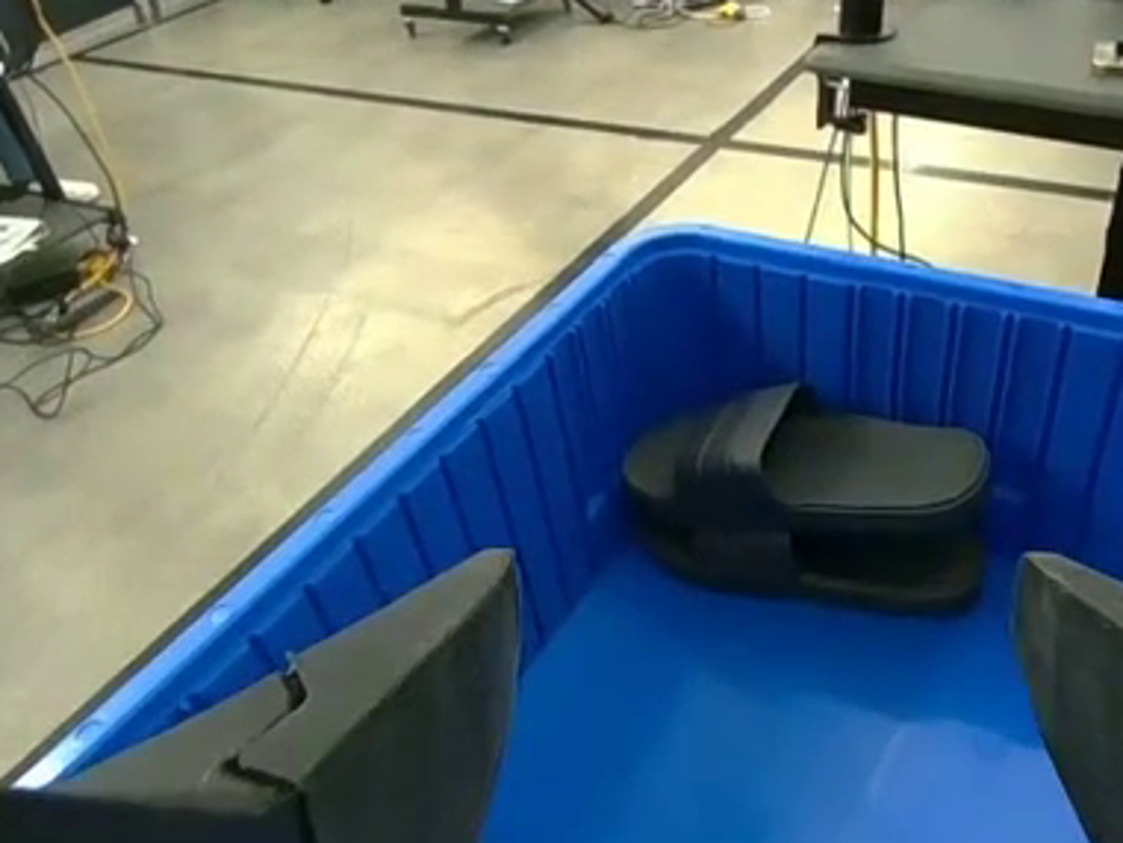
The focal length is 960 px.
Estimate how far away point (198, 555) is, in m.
1.926
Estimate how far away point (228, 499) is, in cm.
204.4
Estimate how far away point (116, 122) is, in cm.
377.9
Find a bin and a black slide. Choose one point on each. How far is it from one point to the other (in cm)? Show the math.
Bin: pixel (776, 779), depth ≈ 53.7 cm
Black slide: pixel (809, 502), depth ≈ 56.7 cm
Offset in the image plane ≈ 15.5 cm
Depth offset = 56.7 - 53.7 = 3.0 cm
Distance = √(offset in the image plane² + depth offset²) = √(15.5² + 3.0²) = 15.8 cm
